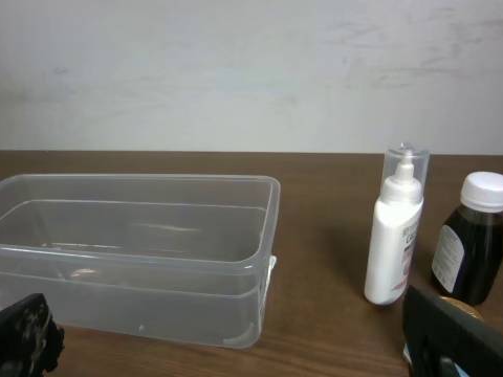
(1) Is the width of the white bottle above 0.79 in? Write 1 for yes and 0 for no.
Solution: 1
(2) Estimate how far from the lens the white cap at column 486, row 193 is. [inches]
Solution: 9.8
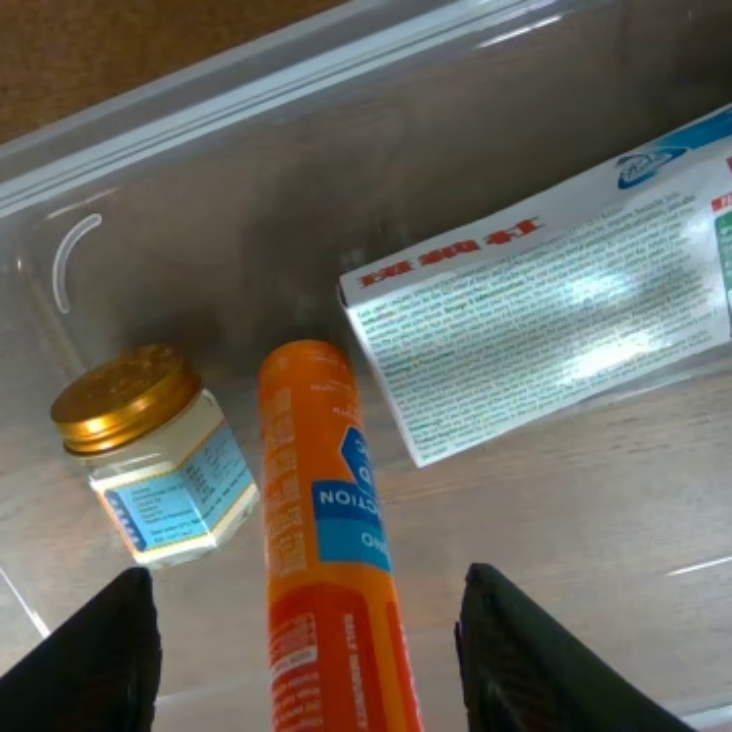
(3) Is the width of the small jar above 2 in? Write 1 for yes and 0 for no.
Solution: 0
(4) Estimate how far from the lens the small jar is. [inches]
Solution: 6.4
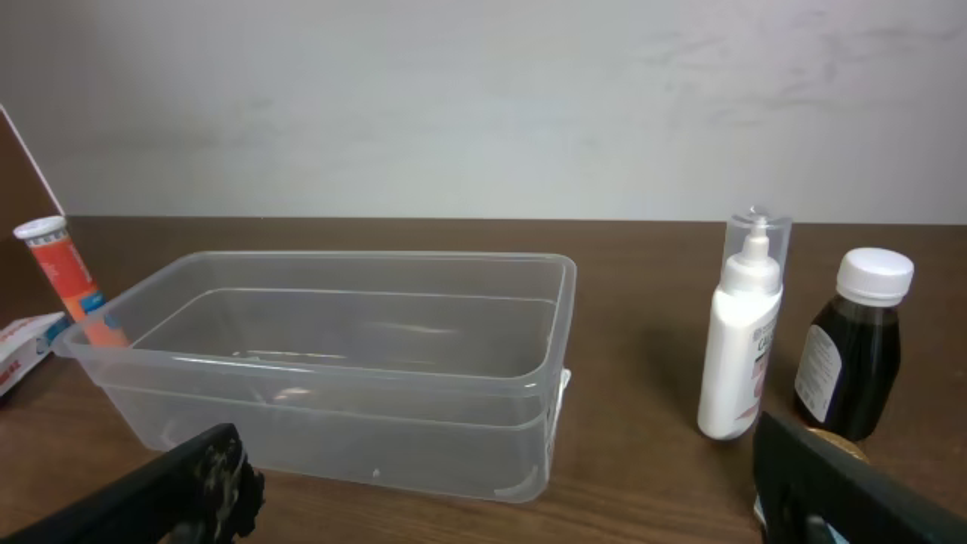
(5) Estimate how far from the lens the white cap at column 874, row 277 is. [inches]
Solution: 9.8
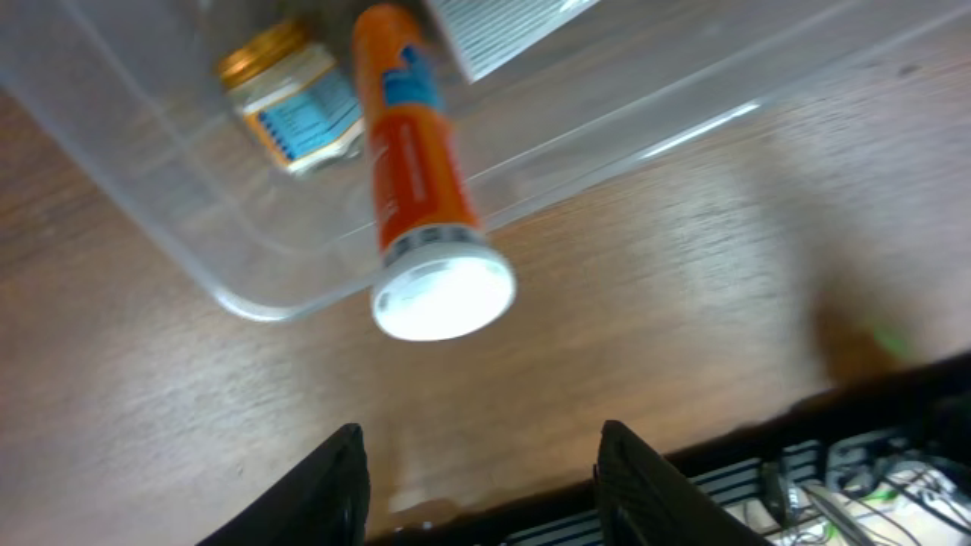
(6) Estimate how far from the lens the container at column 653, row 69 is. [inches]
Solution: 9.1
